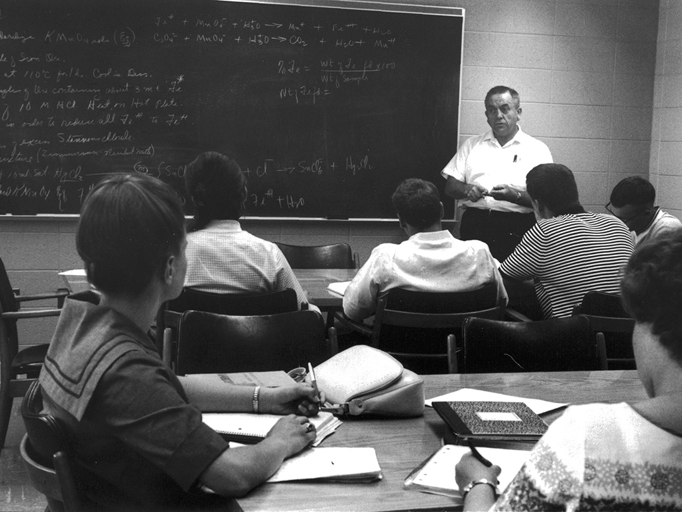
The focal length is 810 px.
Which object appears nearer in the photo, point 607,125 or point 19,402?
point 19,402

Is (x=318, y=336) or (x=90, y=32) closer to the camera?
(x=318, y=336)

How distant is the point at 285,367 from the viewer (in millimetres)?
2311

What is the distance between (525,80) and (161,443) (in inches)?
180

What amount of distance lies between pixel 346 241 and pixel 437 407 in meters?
3.54

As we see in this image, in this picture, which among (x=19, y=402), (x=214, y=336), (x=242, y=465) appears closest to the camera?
(x=242, y=465)

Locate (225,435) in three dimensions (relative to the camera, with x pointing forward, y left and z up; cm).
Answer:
(153, 22, -34)

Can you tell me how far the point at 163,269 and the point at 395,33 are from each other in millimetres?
3978

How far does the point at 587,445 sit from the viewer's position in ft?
3.09

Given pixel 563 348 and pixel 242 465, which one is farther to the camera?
pixel 563 348

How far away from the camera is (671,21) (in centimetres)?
530

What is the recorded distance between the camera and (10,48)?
14.9 feet

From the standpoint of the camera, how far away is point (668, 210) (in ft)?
17.6

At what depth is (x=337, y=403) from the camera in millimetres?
1712

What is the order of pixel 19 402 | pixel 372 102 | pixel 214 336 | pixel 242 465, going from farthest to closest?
1. pixel 372 102
2. pixel 19 402
3. pixel 214 336
4. pixel 242 465

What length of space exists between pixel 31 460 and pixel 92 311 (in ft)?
0.80

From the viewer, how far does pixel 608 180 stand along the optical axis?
5.49 meters

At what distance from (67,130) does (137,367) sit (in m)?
3.77

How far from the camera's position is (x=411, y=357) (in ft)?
10.3

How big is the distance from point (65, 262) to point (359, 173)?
1853 mm

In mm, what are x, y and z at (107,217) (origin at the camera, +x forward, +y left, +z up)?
(1299, 373, 61)

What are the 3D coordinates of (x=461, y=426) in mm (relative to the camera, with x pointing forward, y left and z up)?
(1562, -234, -330)

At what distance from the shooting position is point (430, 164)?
5163 mm
